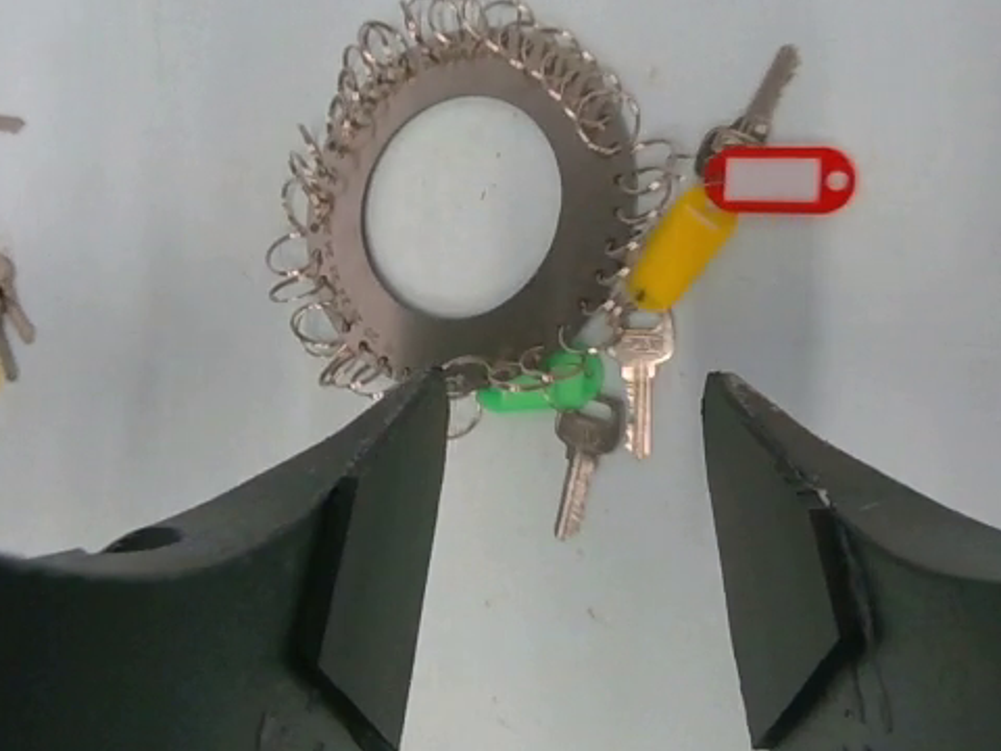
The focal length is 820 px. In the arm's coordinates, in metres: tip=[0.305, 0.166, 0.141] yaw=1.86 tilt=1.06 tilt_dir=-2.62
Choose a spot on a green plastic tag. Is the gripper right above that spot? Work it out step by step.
Green plastic tag: pixel (564, 395)
Going straight down, the gripper lands at: (728, 395)
Error right in the image ≈ -0.057 m
Error up in the image ≈ 0.000 m
Image right, in the arm's axes = (cos(yaw), sin(yaw)) = (cos(1.86), sin(1.86)) = (-0.285, 0.958)
Image up, in the arm's axes = (-sin(yaw), cos(yaw)) = (-0.958, -0.285)
Move = error right · image right + error up · image up = -0.057 · (-0.285, 0.958) + 0.000 · (-0.958, -0.285) = (0.016, -0.055) m
New position = tip + move = (0.305, 0.166) + (0.016, -0.055) = (0.321, 0.111) m
Distance to move = √(0.016² + (-0.055)²) = 0.057 m
Lined up (within 0.02 m)? 0.057 ≥ 0.02, so no
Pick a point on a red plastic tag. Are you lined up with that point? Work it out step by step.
Red plastic tag: pixel (749, 178)
Going straight down, the gripper lands at: (728, 395)
Error right in the image ≈ 0.010 m
Error up in the image ≈ 0.071 m
Image right, in the arm's axes = (cos(yaw), sin(yaw)) = (cos(1.86), sin(1.86)) = (-0.285, 0.958)
Image up, in the arm's axes = (-sin(yaw), cos(yaw)) = (-0.958, -0.285)
Move = error right · image right + error up · image up = 0.010 · (-0.285, 0.958) + 0.071 · (-0.958, -0.285) = (-0.071, -0.011) m
New position = tip + move = (0.305, 0.166) + (-0.071, -0.011) = (0.234, 0.155) m
Distance to move = √((-0.071)² + (-0.011)²) = 0.072 m
Lined up (within 0.02 m)? 0.072 ≥ 0.02, so no
